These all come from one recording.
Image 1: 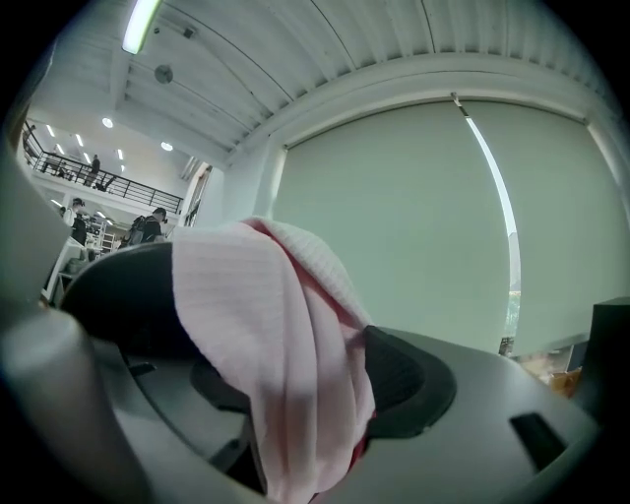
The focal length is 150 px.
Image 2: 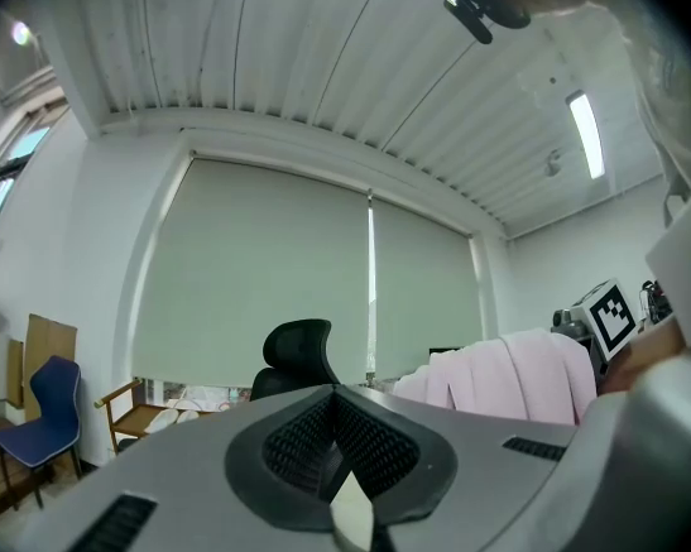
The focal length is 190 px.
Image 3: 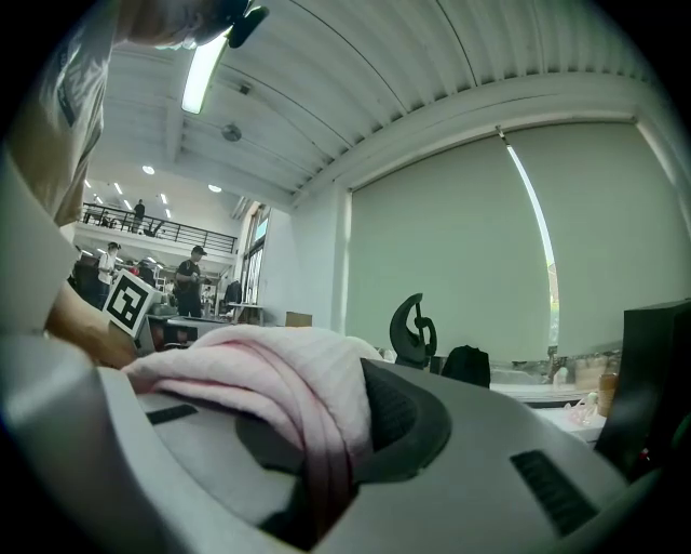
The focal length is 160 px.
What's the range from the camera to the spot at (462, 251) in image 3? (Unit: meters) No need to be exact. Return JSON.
{"answer_m": 1.1}
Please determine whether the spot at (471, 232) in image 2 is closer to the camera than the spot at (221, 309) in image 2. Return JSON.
{"answer": false}
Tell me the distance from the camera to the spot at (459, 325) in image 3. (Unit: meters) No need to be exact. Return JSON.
{"answer_m": 1.0}
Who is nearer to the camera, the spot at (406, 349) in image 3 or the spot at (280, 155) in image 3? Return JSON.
{"answer": "spot at (406, 349) in image 3"}
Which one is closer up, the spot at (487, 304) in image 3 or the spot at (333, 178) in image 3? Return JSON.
{"answer": "spot at (487, 304) in image 3"}
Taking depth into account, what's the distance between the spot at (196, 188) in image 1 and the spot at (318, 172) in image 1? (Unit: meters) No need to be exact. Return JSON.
{"answer_m": 6.9}
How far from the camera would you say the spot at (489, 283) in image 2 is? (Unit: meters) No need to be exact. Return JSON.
{"answer_m": 2.4}
